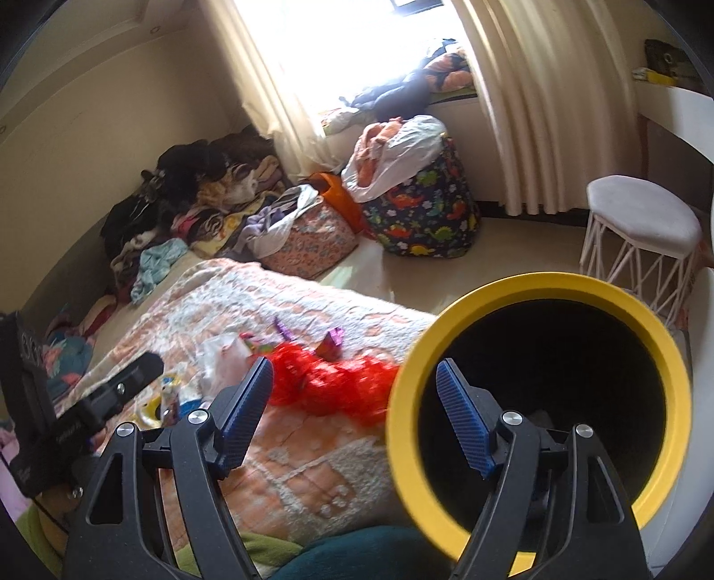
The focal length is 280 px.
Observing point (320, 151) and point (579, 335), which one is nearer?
point (579, 335)

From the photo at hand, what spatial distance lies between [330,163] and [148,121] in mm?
1838

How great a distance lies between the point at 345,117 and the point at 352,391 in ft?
5.415

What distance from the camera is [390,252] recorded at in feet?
4.447

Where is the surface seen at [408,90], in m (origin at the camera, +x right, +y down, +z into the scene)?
(0.252, -0.956, 1.016)

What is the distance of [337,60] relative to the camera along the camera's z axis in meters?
1.411

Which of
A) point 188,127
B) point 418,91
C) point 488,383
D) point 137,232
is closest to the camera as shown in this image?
point 488,383

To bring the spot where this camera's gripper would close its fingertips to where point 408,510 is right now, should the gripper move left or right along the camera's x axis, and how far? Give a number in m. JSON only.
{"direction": "right", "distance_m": 0.033}

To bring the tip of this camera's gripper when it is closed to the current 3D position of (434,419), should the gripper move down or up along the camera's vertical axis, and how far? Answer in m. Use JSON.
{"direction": "down", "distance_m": 0.072}

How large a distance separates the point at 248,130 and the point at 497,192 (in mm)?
1785

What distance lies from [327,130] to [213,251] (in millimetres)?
1049

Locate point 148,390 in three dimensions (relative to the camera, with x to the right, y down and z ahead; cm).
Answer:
(-38.3, 18.1, 37.7)

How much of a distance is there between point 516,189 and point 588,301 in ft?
3.198

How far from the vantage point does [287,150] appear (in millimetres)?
1616

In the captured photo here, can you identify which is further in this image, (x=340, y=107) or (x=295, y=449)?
(x=340, y=107)

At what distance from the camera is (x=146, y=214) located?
1345mm

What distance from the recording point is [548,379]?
0.245 meters

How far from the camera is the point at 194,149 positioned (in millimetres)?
1368

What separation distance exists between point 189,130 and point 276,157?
3.779 ft

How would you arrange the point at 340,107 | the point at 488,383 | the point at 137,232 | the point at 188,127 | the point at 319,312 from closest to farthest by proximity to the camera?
the point at 488,383, the point at 319,312, the point at 137,232, the point at 340,107, the point at 188,127

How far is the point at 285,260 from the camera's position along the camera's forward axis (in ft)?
4.655

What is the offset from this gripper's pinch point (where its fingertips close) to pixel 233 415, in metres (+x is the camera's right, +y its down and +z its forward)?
(-0.042, 0.005, -0.050)

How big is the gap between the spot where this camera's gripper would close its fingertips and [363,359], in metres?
0.134

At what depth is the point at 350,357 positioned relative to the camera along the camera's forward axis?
0.297 m

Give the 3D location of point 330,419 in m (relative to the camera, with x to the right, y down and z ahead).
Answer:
(-0.024, 0.121, 0.243)

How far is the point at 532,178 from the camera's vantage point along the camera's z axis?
34.69 inches

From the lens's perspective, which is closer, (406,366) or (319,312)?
(406,366)
